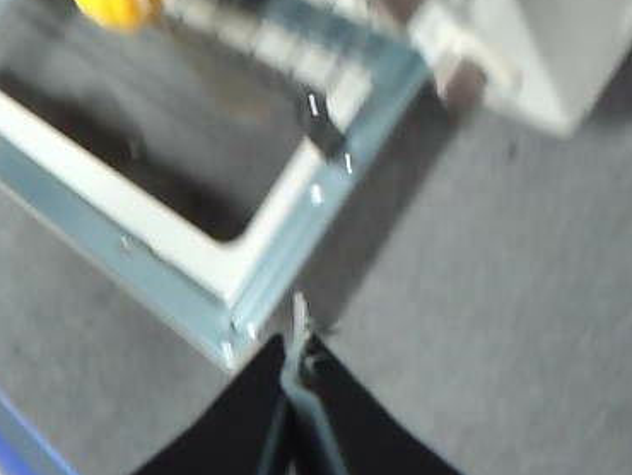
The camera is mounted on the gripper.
<question>Check whether the distance from the camera to the spot at pixel <36, 470> exceeds 90 centimetres.</question>
<answer>nope</answer>
<question>dist the spot at <590, 311> to the spot at pixel <429, 296> in cm?</question>
<answer>6.7 centimetres</answer>
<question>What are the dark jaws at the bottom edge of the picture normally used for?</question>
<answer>They're normally used for gripping and picking things up.</answer>
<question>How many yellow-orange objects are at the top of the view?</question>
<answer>There is one.</answer>
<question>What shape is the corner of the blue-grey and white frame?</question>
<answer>It's roughly a right-angled corner.</answer>
<question>what depth is the spot at <590, 311> at
(in cm)</question>
<answer>31.9 centimetres</answer>
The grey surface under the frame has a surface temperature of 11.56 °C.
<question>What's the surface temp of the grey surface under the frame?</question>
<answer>11.56 °C</answer>
